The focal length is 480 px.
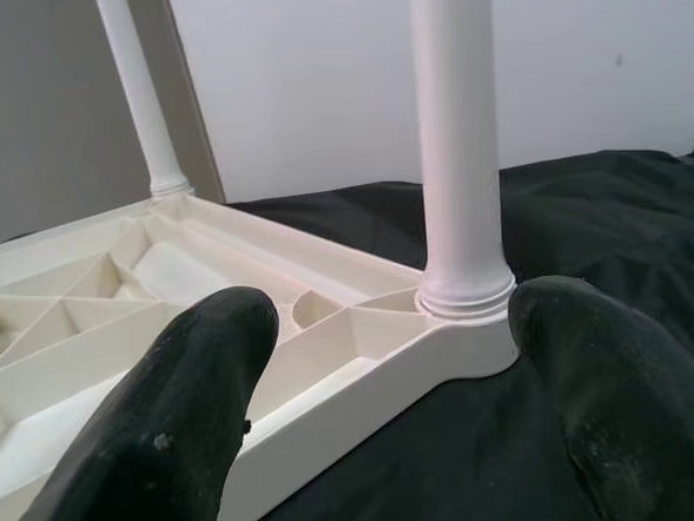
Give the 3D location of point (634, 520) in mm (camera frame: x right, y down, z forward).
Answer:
(39, 35, 64)

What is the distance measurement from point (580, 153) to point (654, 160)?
73 millimetres

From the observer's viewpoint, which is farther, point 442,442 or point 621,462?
point 442,442

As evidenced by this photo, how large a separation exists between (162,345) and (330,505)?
0.148 metres

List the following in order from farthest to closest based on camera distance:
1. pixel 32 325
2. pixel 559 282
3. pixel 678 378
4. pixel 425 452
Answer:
1. pixel 32 325
2. pixel 425 452
3. pixel 559 282
4. pixel 678 378

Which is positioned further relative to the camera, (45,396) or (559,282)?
(45,396)

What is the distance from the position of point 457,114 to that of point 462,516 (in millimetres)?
159

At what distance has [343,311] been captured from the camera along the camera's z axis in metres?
0.261

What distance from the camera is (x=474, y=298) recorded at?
8.91 inches

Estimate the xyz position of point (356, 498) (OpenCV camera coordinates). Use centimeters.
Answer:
(0.4, 9.6, 19.2)

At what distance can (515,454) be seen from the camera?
19.6 centimetres

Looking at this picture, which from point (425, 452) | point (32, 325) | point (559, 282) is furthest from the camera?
point (32, 325)

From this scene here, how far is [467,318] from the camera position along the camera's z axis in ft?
0.745

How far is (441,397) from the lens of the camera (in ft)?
0.751

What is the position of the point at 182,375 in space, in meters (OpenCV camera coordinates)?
(-0.023, 0.016, 0.067)

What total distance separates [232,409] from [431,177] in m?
0.165

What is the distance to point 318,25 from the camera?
576 millimetres

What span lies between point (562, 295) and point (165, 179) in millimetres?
568

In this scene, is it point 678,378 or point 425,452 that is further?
point 425,452

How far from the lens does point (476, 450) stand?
20.0 cm

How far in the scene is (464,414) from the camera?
21.8 centimetres

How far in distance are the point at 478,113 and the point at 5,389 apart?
0.290 m

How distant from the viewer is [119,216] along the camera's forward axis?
522mm
